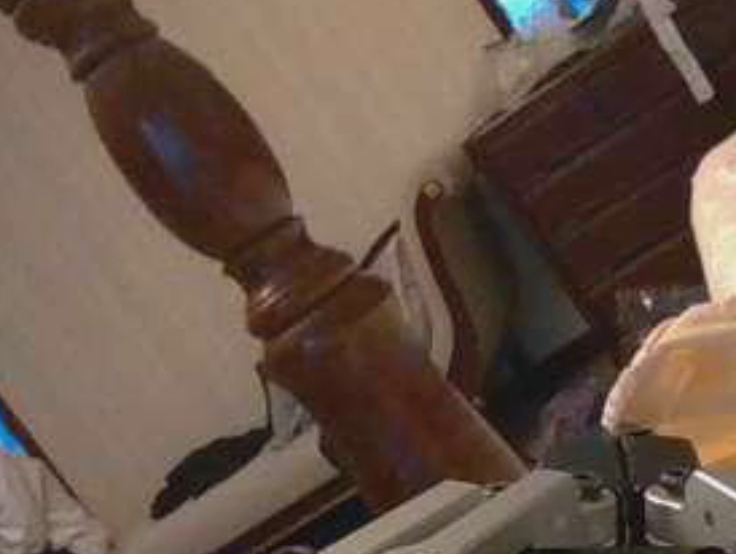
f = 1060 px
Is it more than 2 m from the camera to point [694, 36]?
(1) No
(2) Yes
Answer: 2
